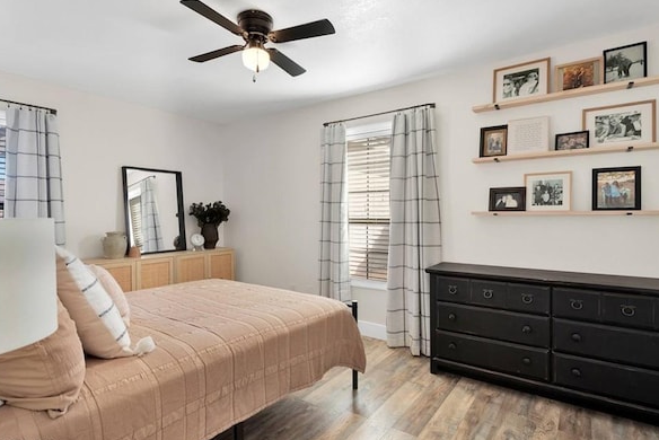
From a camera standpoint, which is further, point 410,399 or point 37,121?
point 37,121

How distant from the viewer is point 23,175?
3.12 m

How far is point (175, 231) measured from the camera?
14.7 feet

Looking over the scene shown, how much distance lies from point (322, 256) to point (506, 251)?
185cm

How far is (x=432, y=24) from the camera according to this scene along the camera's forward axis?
2.36 metres

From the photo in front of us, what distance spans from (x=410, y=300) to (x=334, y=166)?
1.63m

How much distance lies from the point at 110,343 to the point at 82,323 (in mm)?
141

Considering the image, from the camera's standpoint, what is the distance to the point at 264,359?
1878 mm

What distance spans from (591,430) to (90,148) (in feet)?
15.9

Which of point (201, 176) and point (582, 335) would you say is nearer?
point (582, 335)

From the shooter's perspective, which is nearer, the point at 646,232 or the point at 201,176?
the point at 646,232

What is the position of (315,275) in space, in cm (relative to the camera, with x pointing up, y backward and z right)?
(-67, -421, -17)

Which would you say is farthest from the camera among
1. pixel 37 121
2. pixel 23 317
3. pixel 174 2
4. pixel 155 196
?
pixel 155 196

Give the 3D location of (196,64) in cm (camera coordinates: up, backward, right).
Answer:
(134, -301, -114)

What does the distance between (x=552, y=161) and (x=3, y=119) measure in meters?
4.76

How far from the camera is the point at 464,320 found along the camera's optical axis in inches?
108

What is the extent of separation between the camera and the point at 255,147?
15.5 ft

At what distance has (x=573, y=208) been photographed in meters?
2.68

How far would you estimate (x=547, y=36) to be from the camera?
254cm

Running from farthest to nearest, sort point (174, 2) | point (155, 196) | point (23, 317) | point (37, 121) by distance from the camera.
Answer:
point (155, 196)
point (37, 121)
point (174, 2)
point (23, 317)

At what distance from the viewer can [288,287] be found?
4.45 m

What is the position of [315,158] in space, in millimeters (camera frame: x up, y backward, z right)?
(731, -4153, -167)

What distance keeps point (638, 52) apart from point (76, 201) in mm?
5021
